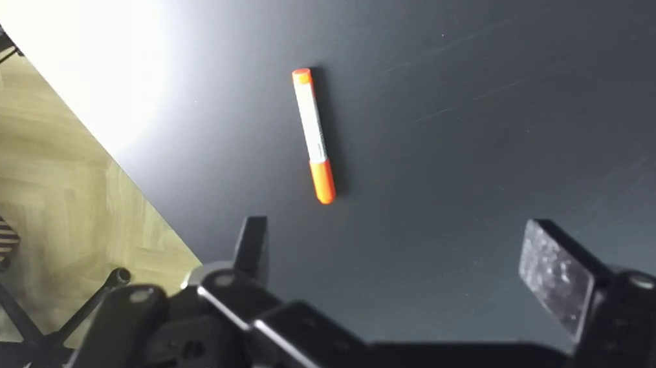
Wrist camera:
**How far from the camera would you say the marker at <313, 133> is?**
Somewhere near 46.7 centimeters.

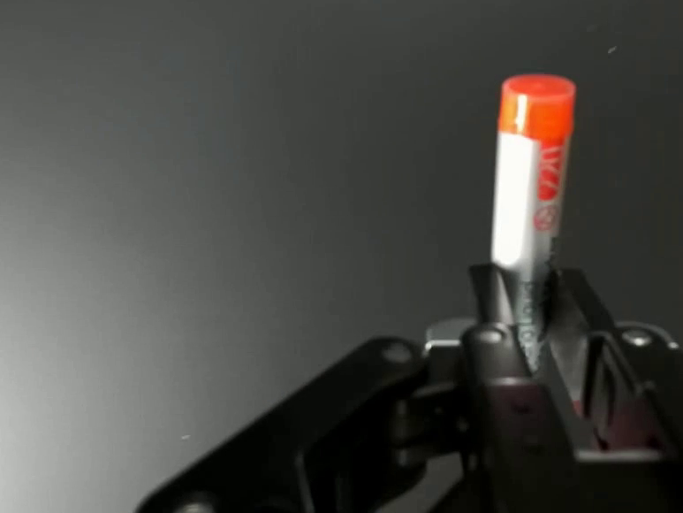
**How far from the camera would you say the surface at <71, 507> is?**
Somewhere near 27.8 centimeters.

